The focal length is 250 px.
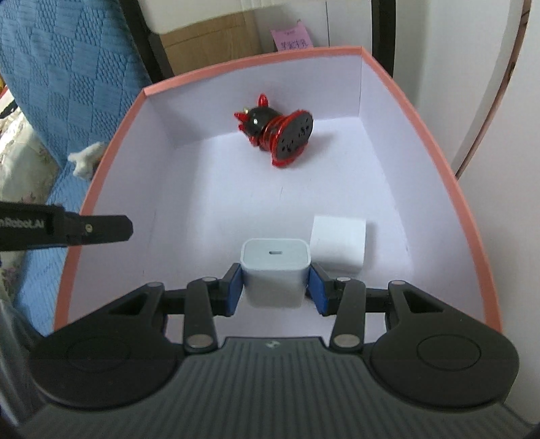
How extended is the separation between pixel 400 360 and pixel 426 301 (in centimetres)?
3.5

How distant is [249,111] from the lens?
294mm

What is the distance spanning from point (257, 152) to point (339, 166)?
0.111m

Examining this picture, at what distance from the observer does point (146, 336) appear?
54mm

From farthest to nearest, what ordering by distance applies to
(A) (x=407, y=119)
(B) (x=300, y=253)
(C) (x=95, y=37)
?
1. (C) (x=95, y=37)
2. (A) (x=407, y=119)
3. (B) (x=300, y=253)

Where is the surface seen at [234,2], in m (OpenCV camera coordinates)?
(-0.047, -0.252, 0.212)

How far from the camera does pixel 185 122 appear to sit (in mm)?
333

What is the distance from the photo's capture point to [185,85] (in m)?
0.282

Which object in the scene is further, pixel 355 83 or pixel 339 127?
pixel 339 127

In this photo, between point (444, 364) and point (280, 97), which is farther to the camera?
point (280, 97)

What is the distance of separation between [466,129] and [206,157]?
0.353m

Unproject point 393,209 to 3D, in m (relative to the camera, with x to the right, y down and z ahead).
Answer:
(0.135, -0.004, 0.255)

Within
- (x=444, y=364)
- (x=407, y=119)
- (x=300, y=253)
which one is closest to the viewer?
(x=444, y=364)

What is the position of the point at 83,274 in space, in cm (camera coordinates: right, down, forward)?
(-16.8, 5.4, 16.8)

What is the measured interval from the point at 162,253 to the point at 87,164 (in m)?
0.283

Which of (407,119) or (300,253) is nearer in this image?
(300,253)

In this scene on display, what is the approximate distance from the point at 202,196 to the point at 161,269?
0.353 feet

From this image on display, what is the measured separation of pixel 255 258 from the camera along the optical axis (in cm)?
13.1

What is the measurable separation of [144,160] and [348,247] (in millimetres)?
261

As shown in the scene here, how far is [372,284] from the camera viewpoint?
0.726ft

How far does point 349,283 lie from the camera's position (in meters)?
0.094

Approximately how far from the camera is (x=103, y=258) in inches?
7.75

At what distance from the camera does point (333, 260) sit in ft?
0.699
